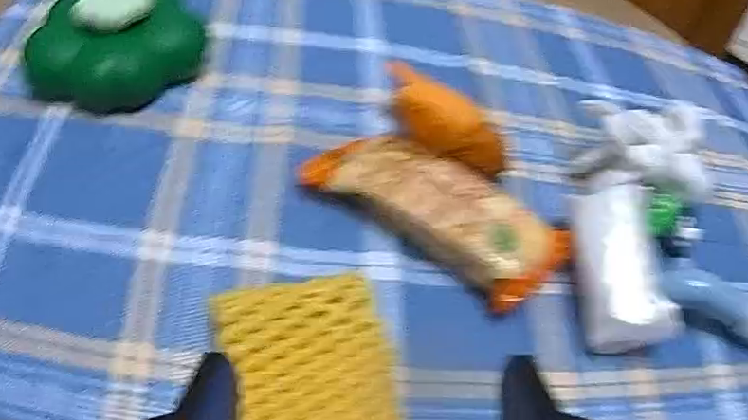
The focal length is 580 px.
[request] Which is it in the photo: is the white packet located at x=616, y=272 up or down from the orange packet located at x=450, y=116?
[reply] down
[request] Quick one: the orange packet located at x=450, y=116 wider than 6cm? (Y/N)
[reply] N
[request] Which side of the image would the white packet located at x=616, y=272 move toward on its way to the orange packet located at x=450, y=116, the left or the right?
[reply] left
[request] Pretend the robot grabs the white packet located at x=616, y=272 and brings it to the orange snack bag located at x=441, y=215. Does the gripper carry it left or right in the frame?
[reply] left
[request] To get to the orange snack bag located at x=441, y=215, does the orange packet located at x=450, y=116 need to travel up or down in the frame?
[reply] down
